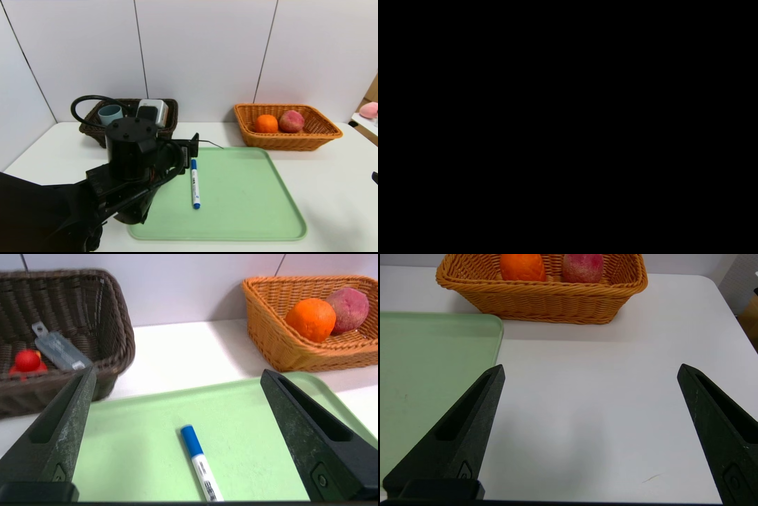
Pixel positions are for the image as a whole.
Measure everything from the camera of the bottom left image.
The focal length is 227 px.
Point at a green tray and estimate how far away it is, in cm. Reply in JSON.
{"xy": [146, 411], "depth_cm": 29.8}
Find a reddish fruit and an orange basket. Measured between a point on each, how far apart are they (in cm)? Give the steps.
Reddish fruit: pixel (347, 309), depth ~ 38.7 cm
Orange basket: pixel (272, 355), depth ~ 36.2 cm
Difference in the image plane ~ 16.6 cm
Depth difference = 38.7 - 36.2 = 2.5 cm
Total distance = sqrt(difference in the image plane**2 + depth difference**2) = sqrt(16.6**2 + 2.5**2) = 16.8 cm
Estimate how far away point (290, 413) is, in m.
0.092
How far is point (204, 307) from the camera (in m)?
0.428
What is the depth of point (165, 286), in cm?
37.9
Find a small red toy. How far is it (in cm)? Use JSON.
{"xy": [25, 361], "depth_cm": 28.1}
